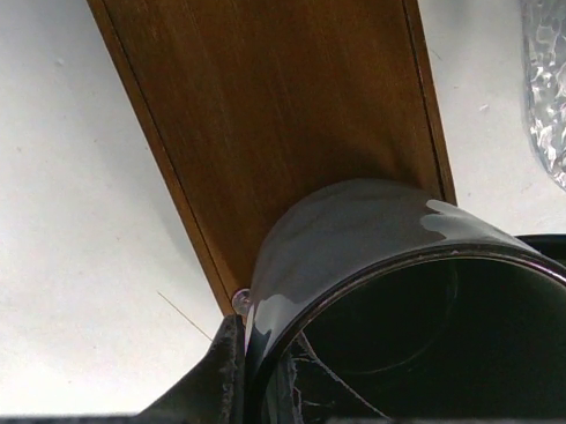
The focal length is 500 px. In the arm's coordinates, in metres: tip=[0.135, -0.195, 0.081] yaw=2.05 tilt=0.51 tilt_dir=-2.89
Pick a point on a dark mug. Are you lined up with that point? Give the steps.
Dark mug: at (430, 318)
Where the gripper would land: (252, 272)
Gap right in the picture ≈ 0.064 m
Gap up in the picture ≈ -0.013 m
Picture right, in the arm's axes = (cos(yaw), sin(yaw)) = (cos(2.05), sin(2.05)) = (-0.461, 0.887)
Picture up, in the arm's axes = (-sin(yaw), cos(yaw)) = (-0.887, -0.461)
Move = gap right * picture right + gap up * picture up = 0.064 * (-0.461, 0.887) + (-0.013) * (-0.887, -0.461) = (-0.018, 0.063) m
Goal = tip + move = (0.135, -0.195) + (-0.018, 0.063) = (0.117, -0.132) m
Distance to move = sqrt((-0.018)^2 + 0.063^2) = 0.066 m
Lined up (within 0.02 m)? 0.066 >= 0.02, so no
